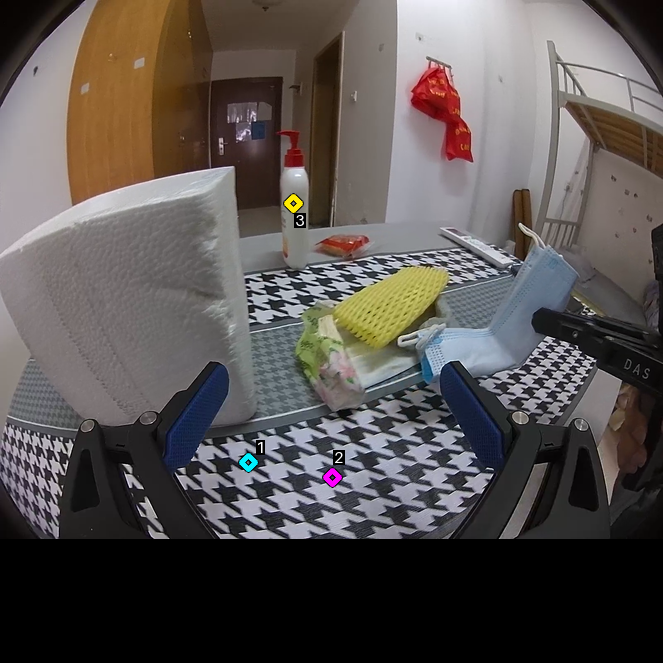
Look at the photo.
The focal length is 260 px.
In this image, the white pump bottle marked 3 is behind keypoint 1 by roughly 18.6 cm.
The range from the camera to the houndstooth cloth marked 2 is 13.4 cm.
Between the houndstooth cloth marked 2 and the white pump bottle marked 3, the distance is 30.8 cm.
